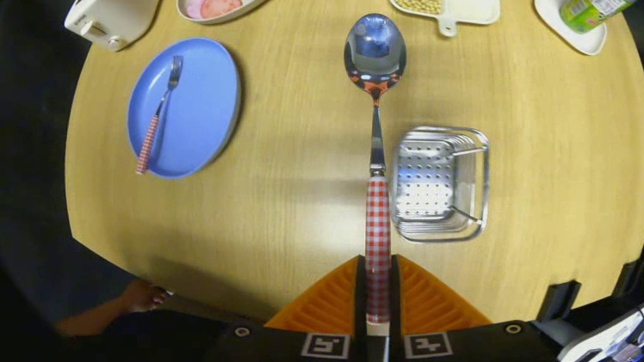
Query: How far away from the viewer does the point at (594, 82) sit?
Result: The point at (594, 82) sits 23.3 centimeters from the camera.
Query: What is the range offset of the round blue plate at pixel (203, 109) behind the point at (486, 186)?
Result: In this image, the round blue plate at pixel (203, 109) is behind the point at (486, 186) by roughly 6.7 centimeters.
Query: Identify whichever of the matching fork at pixel (155, 119) and the steel spoon at pixel (377, 82) lies farther from the camera.
Result: Out of the matching fork at pixel (155, 119) and the steel spoon at pixel (377, 82), the one further from the camera is the matching fork.
Query: how far the steel spoon at pixel (377, 82) from the round blue plate at pixel (203, 109)
Result: The 3D distance between the steel spoon at pixel (377, 82) and the round blue plate at pixel (203, 109) comes to 26.6 centimeters.
Query: Looking at this photo, is the point at (586, 7) farther from the camera than the point at (615, 82)?
Result: no
